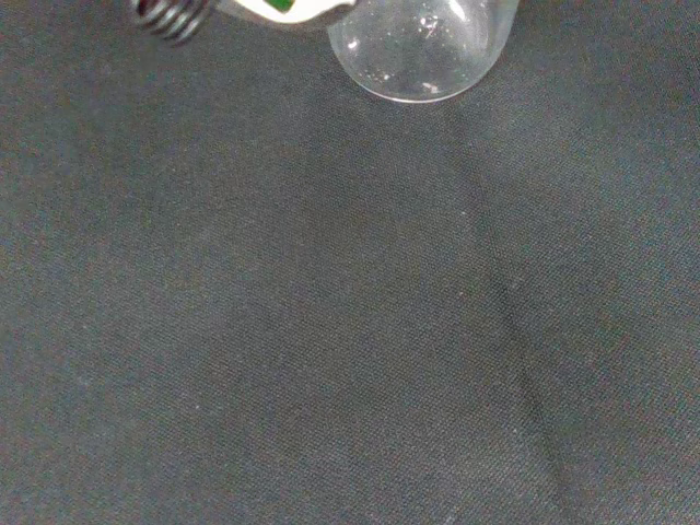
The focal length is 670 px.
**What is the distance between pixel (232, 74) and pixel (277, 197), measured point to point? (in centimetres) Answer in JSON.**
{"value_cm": 4.7}

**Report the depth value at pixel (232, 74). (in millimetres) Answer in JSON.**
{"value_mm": 218}

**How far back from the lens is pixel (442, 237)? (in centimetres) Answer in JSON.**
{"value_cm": 19.4}

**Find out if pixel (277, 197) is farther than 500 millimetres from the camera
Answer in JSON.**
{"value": false}

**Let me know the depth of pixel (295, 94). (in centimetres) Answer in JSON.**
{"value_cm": 21.4}

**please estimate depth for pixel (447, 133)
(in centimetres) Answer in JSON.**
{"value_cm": 20.6}

